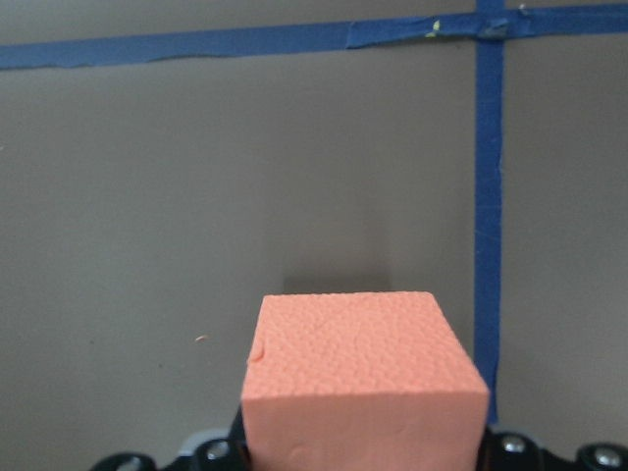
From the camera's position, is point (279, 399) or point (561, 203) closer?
point (279, 399)

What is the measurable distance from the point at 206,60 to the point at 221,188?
4.6 cm

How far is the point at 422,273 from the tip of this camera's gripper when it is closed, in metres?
0.054

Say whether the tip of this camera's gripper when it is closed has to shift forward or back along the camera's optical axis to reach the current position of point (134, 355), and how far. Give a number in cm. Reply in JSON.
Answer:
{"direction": "forward", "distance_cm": 2.1}

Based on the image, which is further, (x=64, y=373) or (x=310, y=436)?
(x=64, y=373)

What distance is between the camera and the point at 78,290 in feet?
0.586

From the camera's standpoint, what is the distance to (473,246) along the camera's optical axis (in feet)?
0.559

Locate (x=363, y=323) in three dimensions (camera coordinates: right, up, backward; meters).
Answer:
(0.014, -0.024, -0.129)

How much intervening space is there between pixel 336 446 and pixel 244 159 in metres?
0.105

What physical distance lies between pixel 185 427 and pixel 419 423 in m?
0.117

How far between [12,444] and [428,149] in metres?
0.207

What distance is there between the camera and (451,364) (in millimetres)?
111

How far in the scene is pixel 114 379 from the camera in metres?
0.184

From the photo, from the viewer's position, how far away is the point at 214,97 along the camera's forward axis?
0.166m

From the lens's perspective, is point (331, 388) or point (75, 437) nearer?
point (331, 388)

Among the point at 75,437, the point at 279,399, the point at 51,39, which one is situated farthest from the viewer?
the point at 75,437

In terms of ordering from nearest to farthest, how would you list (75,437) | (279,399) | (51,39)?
(279,399) → (51,39) → (75,437)

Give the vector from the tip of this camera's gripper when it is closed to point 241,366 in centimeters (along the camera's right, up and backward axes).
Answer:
(-4.1, 0.6, -2.0)

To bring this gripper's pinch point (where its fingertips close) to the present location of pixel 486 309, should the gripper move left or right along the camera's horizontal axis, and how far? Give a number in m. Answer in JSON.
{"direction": "right", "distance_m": 0.053}

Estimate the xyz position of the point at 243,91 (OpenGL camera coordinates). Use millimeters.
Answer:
(-26, 53, -165)

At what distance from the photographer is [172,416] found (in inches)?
7.29

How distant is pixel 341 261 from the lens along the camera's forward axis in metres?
0.173

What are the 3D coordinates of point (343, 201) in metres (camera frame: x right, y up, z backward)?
(0.011, 0.013, -0.170)

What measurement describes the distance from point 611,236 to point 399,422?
0.119m

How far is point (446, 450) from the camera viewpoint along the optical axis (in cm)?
10.5

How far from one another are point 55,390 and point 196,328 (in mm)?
66

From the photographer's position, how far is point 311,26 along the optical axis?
6.34 inches
